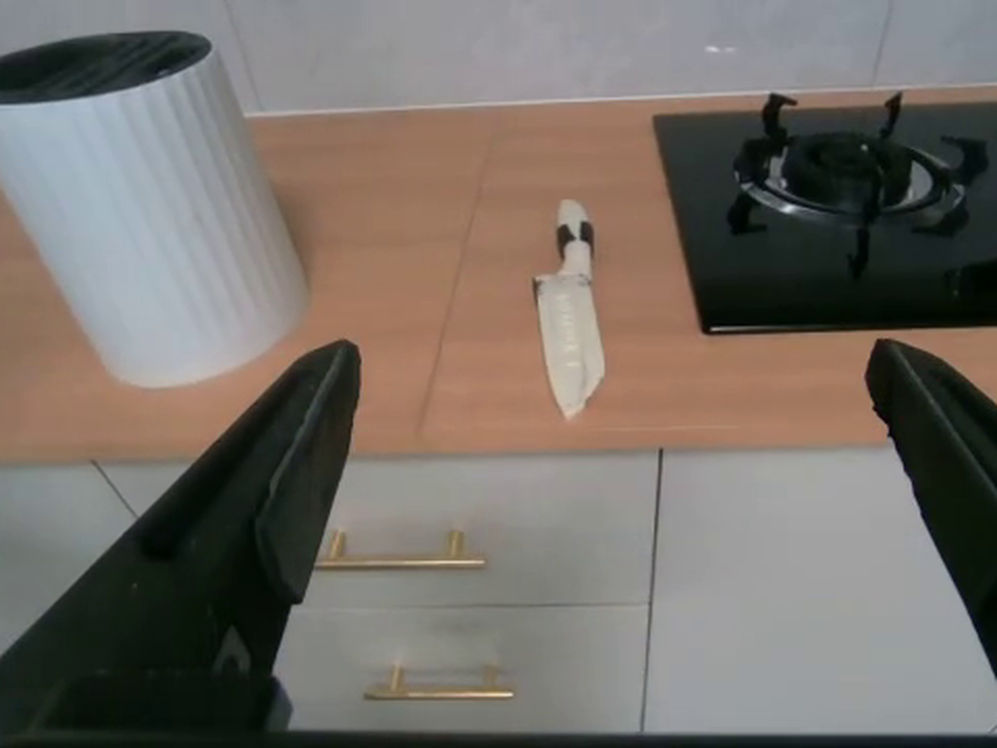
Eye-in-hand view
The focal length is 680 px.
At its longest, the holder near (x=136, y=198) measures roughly 9.1 in.
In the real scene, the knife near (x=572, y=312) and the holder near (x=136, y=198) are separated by 11.0 in, point to point.
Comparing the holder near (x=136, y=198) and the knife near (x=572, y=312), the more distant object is the knife.
